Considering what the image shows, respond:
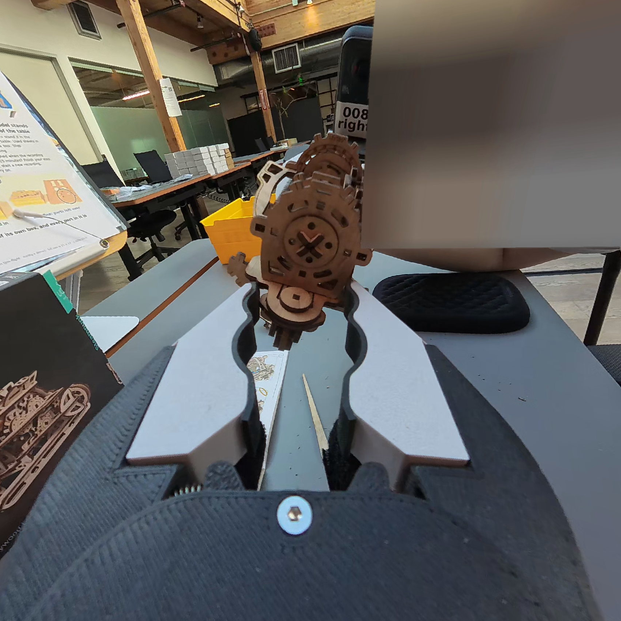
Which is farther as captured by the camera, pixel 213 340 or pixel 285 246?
pixel 285 246

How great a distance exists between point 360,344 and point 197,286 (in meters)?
0.55

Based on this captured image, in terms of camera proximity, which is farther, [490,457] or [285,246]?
[285,246]

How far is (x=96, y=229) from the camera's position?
42.0cm

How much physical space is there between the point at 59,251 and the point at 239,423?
44.1 centimetres

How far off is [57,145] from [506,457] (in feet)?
1.95

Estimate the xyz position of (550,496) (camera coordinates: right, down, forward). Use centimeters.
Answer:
(4.5, 3.5, 5.7)

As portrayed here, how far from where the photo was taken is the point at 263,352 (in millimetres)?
374

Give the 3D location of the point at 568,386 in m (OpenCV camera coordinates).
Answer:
(0.230, 0.069, 0.271)

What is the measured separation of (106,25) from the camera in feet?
15.05

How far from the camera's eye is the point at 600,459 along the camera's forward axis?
216 millimetres

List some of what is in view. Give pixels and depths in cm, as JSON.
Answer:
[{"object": "grey table", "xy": [531, 376], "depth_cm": 28.7}, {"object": "model", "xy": [308, 239], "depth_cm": 12.8}]

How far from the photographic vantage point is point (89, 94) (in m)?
4.44

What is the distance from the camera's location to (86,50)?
4270mm

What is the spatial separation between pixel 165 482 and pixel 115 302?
635 mm

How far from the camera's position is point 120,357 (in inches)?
16.23

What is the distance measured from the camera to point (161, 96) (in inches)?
152.72

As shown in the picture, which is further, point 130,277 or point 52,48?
point 52,48
